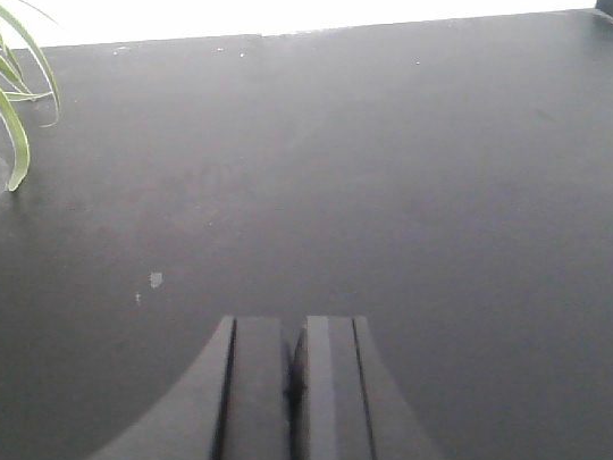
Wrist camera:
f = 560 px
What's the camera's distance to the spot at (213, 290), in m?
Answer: About 0.34 meters
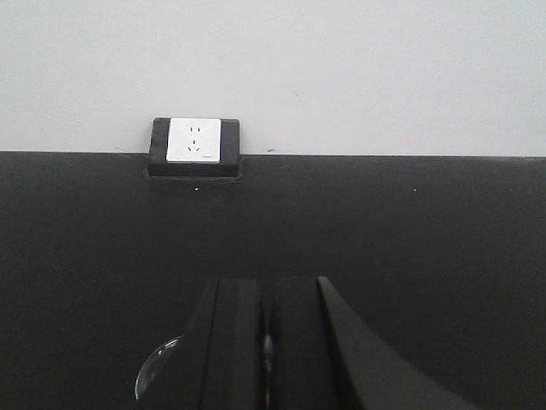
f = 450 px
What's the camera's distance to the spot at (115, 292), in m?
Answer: About 0.49 meters
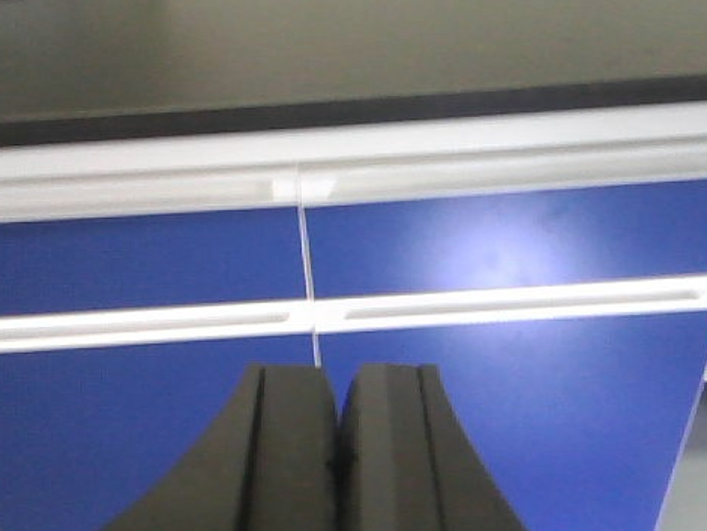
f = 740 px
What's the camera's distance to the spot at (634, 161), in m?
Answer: About 0.59 meters
